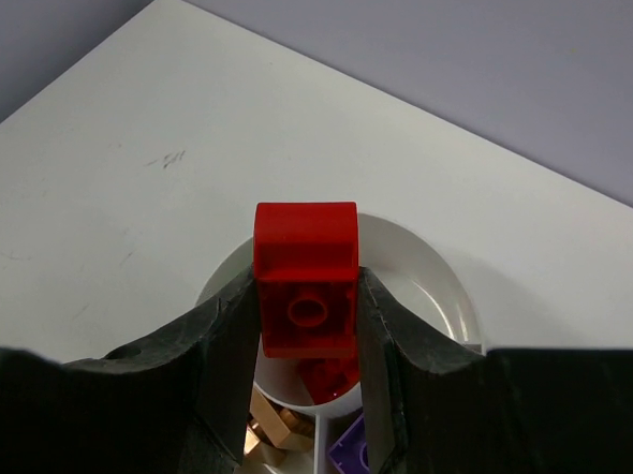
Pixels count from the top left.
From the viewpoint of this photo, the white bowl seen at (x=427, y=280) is 248 mm away.
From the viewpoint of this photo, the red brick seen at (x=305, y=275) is 125 mm away.
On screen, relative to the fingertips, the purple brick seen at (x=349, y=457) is lower.
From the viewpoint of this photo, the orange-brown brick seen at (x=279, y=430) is 188 mm away.
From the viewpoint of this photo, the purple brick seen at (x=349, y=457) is 185 mm away.
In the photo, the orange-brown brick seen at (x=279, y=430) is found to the left of the gripper.
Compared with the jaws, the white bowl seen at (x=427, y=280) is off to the right.
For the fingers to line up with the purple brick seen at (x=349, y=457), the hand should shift 17 mm right.
